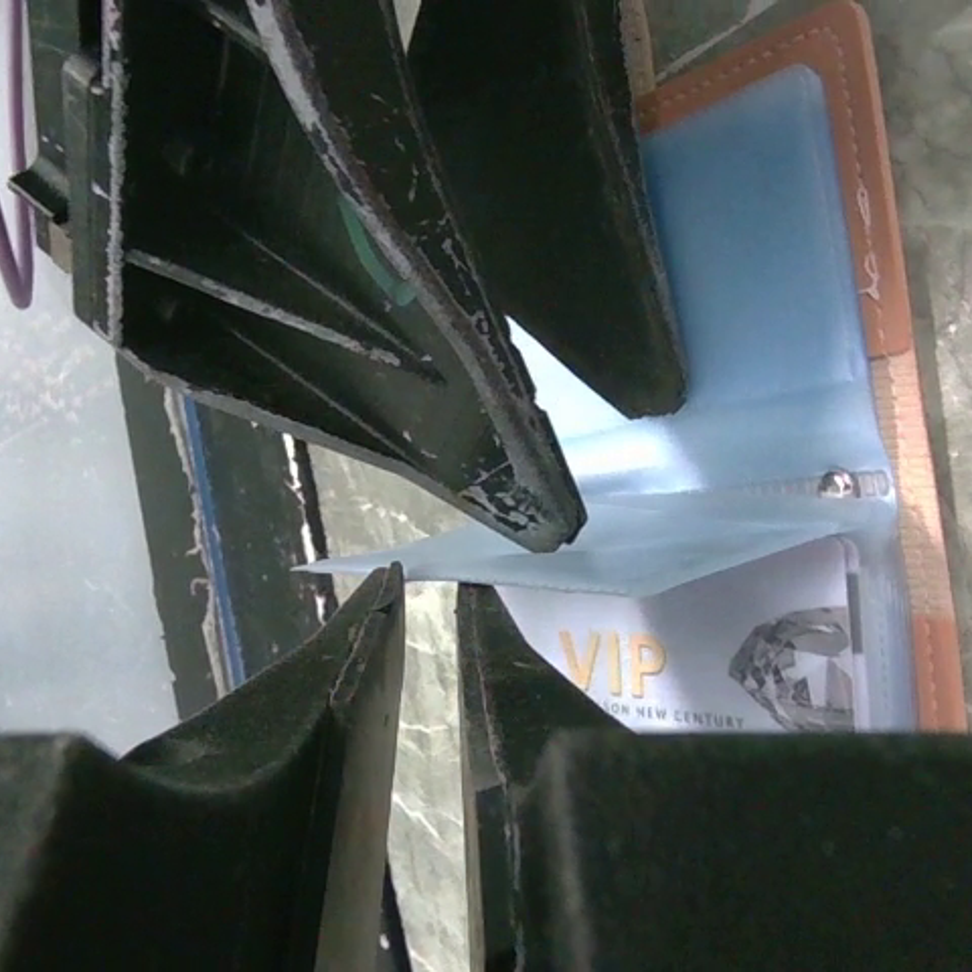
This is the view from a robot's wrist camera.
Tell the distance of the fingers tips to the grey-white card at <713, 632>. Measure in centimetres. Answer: approx. 6 cm
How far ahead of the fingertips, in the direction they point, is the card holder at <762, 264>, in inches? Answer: approx. 2 in
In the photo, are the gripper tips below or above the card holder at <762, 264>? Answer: below
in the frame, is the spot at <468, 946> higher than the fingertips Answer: no
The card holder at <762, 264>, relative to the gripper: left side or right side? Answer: right
